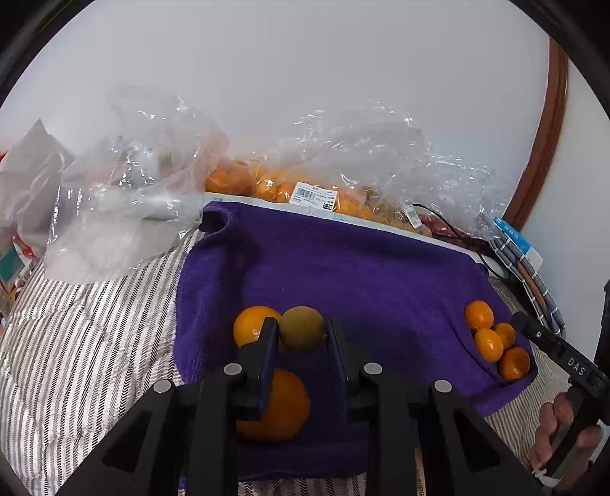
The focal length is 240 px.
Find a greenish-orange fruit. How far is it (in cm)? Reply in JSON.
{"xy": [301, 328], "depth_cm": 11.4}
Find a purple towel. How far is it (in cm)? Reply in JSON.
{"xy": [362, 275], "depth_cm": 23.5}
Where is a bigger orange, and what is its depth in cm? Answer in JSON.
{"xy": [286, 405], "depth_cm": 9.4}
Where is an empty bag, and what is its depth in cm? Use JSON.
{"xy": [126, 191], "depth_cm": 14.6}
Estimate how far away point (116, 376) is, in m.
0.104
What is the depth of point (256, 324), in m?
0.131
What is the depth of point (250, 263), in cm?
20.3
